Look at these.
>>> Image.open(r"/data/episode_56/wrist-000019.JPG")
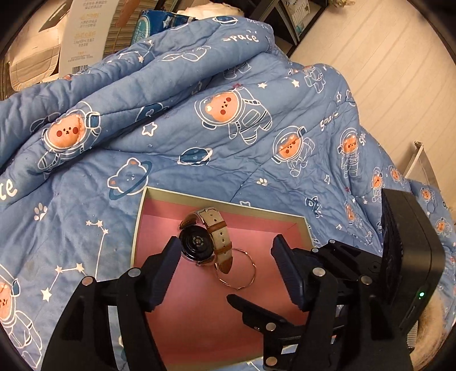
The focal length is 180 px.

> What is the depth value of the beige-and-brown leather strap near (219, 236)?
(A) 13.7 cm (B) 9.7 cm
(A)
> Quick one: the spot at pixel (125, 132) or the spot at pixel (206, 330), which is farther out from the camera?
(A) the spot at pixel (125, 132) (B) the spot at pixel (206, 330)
(A)
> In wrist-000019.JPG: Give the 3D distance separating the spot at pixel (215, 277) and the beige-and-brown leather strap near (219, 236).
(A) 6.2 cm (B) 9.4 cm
(A)
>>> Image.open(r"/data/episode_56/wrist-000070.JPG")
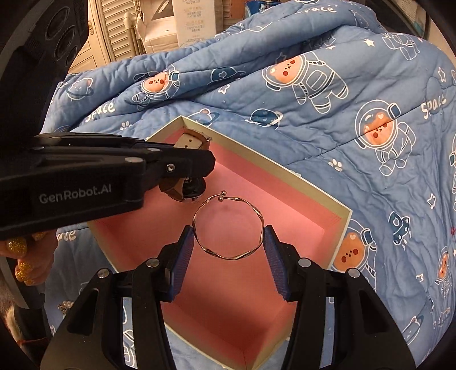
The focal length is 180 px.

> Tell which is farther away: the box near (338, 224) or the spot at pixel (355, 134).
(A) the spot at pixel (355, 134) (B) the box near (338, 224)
(A)
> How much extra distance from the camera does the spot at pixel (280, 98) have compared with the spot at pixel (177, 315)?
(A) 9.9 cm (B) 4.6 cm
(A)
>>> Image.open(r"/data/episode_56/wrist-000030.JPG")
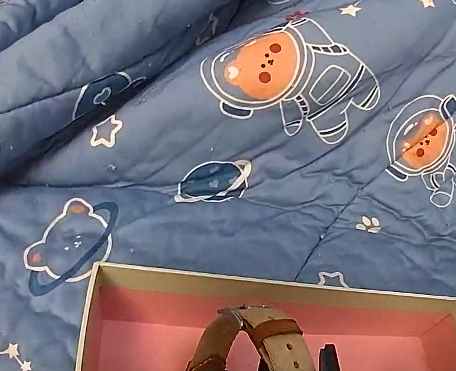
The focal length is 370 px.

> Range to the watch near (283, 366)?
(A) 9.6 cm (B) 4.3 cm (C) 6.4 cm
(A)
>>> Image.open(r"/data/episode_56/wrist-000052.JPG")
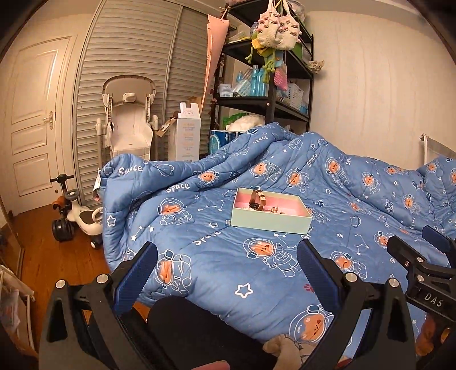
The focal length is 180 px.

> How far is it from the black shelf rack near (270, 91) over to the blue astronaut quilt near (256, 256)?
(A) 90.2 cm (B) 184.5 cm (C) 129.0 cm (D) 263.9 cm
(A)
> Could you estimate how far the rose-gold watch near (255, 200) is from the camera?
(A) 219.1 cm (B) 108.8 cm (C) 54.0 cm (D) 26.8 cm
(C)
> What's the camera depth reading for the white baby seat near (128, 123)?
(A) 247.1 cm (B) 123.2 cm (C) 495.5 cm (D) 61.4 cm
(B)
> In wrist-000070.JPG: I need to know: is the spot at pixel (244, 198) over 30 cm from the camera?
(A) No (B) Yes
(A)
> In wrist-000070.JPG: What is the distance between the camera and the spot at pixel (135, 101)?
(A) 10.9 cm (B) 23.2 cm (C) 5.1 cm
(B)
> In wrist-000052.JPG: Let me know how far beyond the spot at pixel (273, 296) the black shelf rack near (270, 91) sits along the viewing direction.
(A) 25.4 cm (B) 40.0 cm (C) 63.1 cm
(C)
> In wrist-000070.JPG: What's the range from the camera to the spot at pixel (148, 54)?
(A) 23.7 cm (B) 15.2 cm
(A)
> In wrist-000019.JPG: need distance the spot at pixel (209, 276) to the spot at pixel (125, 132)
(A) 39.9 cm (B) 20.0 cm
(B)
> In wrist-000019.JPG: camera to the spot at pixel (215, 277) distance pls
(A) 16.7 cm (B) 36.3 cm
(A)
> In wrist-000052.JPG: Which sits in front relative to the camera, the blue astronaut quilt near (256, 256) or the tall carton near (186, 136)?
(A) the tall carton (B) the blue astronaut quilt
(B)
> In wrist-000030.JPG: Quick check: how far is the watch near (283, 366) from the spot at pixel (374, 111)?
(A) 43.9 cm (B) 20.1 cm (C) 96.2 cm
(B)
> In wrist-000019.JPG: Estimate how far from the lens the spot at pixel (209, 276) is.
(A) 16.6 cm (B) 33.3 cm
(A)
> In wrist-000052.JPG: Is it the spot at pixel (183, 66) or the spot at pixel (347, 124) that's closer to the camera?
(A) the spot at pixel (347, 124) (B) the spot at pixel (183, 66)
(A)
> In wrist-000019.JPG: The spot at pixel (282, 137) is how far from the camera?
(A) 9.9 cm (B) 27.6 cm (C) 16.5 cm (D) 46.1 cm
(B)
